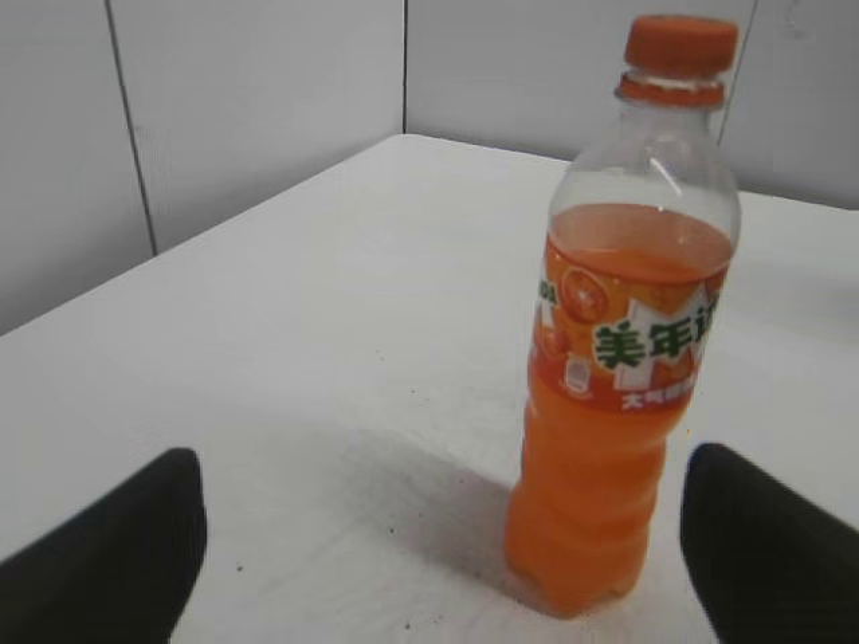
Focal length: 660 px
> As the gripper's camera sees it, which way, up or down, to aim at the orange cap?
Up
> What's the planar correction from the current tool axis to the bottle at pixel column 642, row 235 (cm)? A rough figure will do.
Right: 6 cm, up: 2 cm
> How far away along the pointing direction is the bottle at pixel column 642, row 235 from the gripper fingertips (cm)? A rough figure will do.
10 cm
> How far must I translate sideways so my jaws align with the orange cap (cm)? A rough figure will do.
Right: 7 cm
